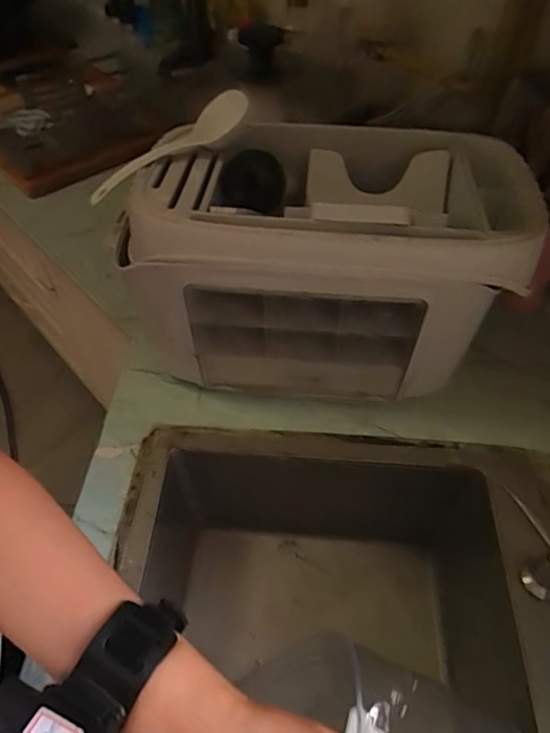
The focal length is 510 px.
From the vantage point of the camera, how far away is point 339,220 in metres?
0.439

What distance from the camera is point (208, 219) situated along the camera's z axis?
0.450m

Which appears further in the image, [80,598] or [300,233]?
[300,233]

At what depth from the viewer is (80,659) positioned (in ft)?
0.827

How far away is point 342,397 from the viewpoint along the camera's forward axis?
1.977ft

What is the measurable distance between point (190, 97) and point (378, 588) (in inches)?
31.62

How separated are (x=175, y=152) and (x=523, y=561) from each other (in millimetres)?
545

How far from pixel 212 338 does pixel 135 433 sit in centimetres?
15.5

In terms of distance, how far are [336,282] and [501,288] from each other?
5.74 inches

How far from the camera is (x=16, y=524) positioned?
0.928 ft

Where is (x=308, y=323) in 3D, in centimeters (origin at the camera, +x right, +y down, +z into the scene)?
(3.4, -4.4, 51.4)

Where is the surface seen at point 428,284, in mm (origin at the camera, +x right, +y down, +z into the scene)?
(133, -71, 441)

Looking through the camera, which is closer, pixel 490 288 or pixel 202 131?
pixel 490 288

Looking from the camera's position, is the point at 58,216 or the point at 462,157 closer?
the point at 462,157

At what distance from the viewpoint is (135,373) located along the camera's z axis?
65.1 centimetres

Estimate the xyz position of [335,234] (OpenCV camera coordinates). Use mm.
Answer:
(52, -113, 436)

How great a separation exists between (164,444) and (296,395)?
0.541ft

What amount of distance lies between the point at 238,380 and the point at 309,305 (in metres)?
0.145

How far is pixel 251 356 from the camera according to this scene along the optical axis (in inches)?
21.96

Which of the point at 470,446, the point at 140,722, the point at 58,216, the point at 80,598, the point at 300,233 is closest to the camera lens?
the point at 140,722

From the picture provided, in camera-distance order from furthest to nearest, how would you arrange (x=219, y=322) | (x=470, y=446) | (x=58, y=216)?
(x=58, y=216) > (x=470, y=446) > (x=219, y=322)

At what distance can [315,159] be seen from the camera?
61.8 centimetres

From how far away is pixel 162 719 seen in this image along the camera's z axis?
0.787 ft
